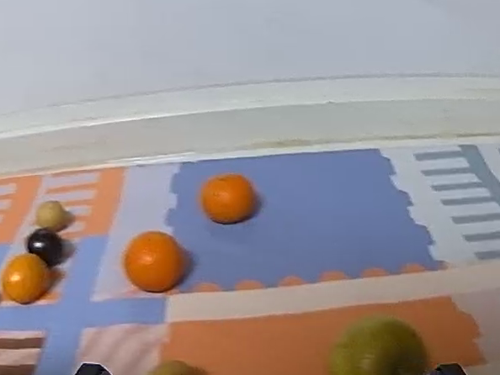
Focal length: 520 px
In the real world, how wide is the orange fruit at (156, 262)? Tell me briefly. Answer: Around 1.6 in across.
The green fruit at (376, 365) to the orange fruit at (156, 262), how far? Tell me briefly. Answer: I'd say 6.2 in.
